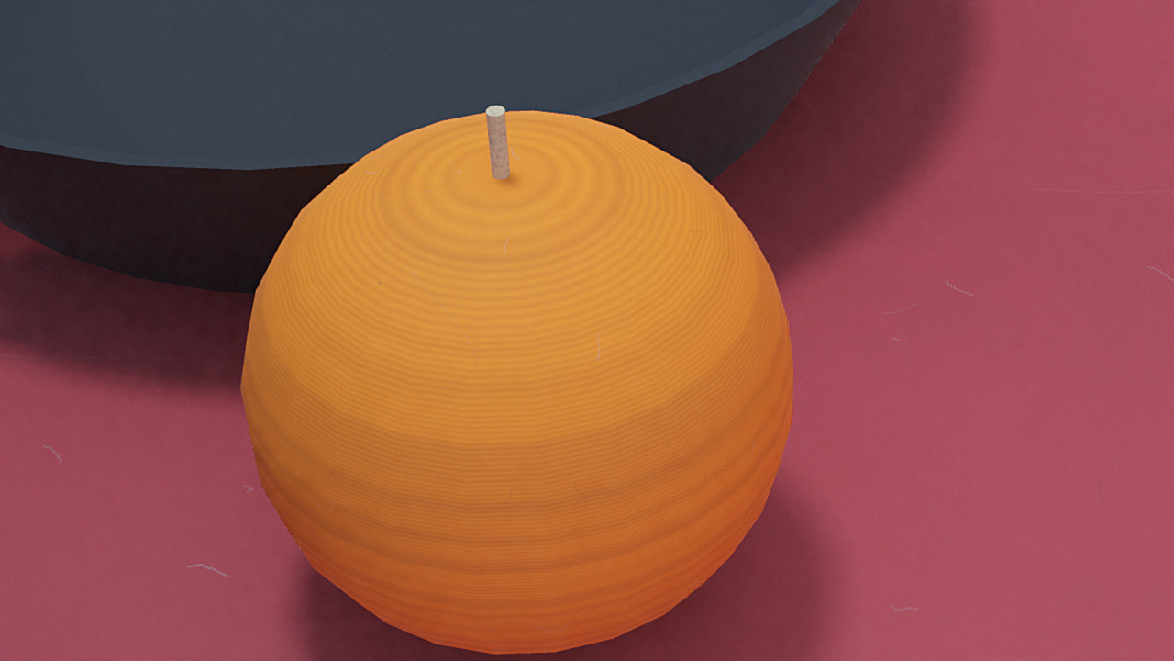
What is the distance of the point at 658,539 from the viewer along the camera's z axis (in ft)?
0.941

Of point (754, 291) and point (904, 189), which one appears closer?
point (754, 291)

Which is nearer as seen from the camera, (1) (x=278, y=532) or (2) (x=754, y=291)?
(2) (x=754, y=291)

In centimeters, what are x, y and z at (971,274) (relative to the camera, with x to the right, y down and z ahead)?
(6.9, -1.0, 38.7)

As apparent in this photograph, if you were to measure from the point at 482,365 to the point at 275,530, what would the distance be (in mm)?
83

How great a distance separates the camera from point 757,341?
11.54 inches

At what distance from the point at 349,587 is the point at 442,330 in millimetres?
44

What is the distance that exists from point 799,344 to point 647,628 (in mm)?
71

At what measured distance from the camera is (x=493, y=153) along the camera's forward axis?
0.288m

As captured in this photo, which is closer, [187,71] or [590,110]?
[590,110]

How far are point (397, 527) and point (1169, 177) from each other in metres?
0.192

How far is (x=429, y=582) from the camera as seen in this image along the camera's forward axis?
0.287m

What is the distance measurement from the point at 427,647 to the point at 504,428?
62mm

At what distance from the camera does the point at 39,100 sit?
0.439 meters

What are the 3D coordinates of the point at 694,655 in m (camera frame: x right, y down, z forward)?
(0.016, 0.048, 0.321)

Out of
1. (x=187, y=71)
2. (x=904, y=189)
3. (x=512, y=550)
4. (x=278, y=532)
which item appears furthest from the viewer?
(x=187, y=71)

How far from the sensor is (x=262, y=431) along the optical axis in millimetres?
297

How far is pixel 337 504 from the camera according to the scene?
28.6 centimetres

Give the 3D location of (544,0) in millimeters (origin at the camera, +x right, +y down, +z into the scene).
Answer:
(-9, -70, 460)

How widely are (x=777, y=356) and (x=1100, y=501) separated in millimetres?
73

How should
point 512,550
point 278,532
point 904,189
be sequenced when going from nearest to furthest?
point 512,550 < point 278,532 < point 904,189

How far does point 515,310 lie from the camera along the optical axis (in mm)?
277

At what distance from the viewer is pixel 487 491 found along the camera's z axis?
277 mm
